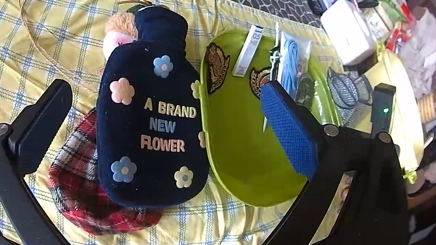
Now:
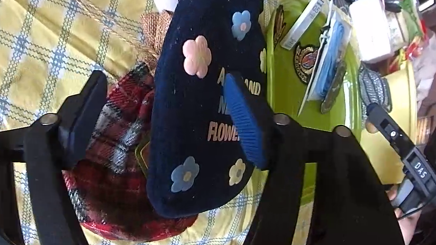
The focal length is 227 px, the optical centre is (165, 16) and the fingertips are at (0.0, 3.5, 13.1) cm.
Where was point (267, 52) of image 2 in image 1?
[199, 82]
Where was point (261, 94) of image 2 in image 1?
[197, 116]
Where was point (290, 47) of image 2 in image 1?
[243, 74]
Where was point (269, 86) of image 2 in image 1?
[201, 109]
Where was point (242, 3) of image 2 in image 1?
[162, 50]
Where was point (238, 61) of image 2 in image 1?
[164, 92]
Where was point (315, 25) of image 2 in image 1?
[264, 49]
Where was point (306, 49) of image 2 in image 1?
[263, 72]
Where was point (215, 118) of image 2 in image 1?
[147, 132]
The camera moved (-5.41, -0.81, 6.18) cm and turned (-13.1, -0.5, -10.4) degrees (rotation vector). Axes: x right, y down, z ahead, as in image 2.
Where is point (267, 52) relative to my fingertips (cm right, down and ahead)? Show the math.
In image 1: (199, 82)
Lens distortion: too large to triangulate
Depth by eye ≈ 16.6 cm
Right of the camera ≈ 8.1 cm
Down from the camera ≈ 2.8 cm
Offset = (right, down, depth) - fingertips = (8.1, 2.8, 16.6) - (0.0, 3.5, 13.1) = (8.1, -0.7, 3.5) cm
Would closing now pinch that exact spot? no
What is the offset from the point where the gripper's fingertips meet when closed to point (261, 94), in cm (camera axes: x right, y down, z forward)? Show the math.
In image 1: (197, 116)
Lens distortion: too large to triangulate
Depth by eye ≈ 15.5 cm
Right of the camera ≈ 7.3 cm
Down from the camera ≈ 5.9 cm
Offset = (right, down, depth) - fingertips = (7.3, 5.9, 15.5) - (0.0, 3.5, 13.1) = (7.3, 2.4, 2.4) cm
Would closing now pinch that exact spot? no
